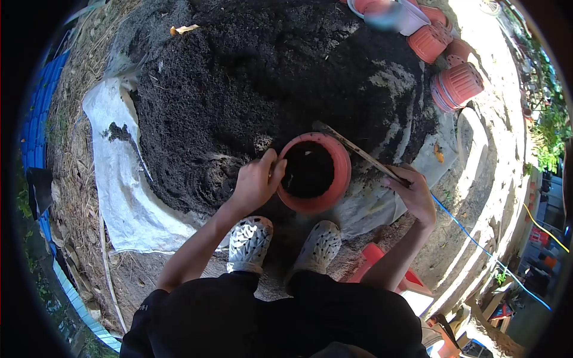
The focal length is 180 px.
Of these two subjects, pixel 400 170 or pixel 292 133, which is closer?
pixel 400 170

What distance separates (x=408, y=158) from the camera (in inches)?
22.63

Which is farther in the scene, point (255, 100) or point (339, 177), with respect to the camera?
point (339, 177)

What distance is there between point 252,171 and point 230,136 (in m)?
0.136

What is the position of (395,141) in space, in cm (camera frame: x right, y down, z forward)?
(33.8, -14.4, 55.4)

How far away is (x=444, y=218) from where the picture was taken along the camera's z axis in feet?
2.094

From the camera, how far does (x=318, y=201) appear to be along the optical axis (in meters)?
0.448

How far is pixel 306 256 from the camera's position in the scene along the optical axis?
0.521m

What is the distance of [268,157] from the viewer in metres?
0.346

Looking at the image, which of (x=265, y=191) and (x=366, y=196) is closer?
(x=265, y=191)

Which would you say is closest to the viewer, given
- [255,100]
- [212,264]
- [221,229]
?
[221,229]

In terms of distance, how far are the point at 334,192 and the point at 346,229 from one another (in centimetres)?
21.4

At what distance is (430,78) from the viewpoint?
50.7 centimetres

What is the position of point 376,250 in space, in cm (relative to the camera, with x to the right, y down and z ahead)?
(27.9, 23.5, 57.2)

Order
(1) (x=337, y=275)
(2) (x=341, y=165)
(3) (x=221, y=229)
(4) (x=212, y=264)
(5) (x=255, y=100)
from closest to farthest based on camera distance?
(3) (x=221, y=229) → (5) (x=255, y=100) → (2) (x=341, y=165) → (4) (x=212, y=264) → (1) (x=337, y=275)

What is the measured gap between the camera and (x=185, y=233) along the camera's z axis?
19.28 inches

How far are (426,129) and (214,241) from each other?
780 millimetres

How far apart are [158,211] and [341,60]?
71.5 cm

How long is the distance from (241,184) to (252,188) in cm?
3.3

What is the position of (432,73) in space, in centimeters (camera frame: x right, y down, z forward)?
(55.4, -44.9, 49.0)

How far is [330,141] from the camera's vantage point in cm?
39.1

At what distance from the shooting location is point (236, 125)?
38.8 centimetres

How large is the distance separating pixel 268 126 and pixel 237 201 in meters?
0.192
